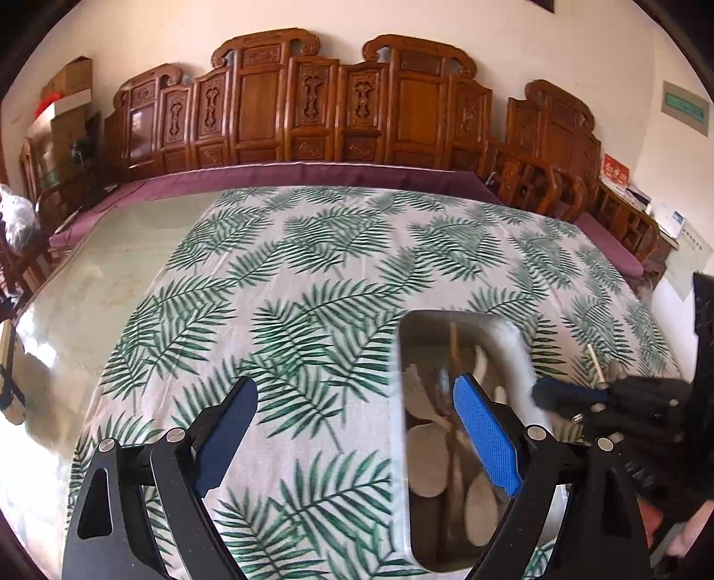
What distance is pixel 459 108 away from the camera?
3.100ft

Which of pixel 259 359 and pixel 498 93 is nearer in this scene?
pixel 259 359

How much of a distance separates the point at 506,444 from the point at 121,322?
0.41 metres

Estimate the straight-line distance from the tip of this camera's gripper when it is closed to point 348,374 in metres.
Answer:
0.12

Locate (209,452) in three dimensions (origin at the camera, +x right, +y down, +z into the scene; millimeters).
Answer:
(-47, 47, 69)

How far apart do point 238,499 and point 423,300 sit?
0.29 metres

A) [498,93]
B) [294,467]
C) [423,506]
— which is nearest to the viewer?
[423,506]

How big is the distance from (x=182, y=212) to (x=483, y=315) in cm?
58.3

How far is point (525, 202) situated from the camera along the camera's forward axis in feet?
2.53

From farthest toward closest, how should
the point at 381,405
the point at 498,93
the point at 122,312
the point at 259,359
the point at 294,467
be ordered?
the point at 498,93, the point at 122,312, the point at 259,359, the point at 381,405, the point at 294,467

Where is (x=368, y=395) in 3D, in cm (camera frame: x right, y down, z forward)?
(1.1, 8.2, 23.6)

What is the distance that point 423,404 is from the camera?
207 mm

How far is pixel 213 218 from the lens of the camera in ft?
1.49

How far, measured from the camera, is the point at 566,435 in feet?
0.66

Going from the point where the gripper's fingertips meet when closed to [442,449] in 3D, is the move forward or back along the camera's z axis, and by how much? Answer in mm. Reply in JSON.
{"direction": "forward", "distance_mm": 50}

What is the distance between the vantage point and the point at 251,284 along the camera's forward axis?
1.079 feet

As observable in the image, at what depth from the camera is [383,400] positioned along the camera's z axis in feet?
0.77

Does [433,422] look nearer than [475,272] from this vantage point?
Yes

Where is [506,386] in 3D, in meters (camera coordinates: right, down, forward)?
(0.147, 0.081, 0.233)

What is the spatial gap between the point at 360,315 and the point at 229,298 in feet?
0.53

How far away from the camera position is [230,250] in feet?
1.24

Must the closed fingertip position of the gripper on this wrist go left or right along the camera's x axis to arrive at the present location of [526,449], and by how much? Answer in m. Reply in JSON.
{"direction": "right", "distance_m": 0.054}

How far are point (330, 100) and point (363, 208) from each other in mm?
837

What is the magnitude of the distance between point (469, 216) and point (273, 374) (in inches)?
19.06

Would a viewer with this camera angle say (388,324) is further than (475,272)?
No

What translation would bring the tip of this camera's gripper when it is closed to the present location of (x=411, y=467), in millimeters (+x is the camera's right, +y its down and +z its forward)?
(37, 76, 29)

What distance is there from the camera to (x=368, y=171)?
3.142 ft
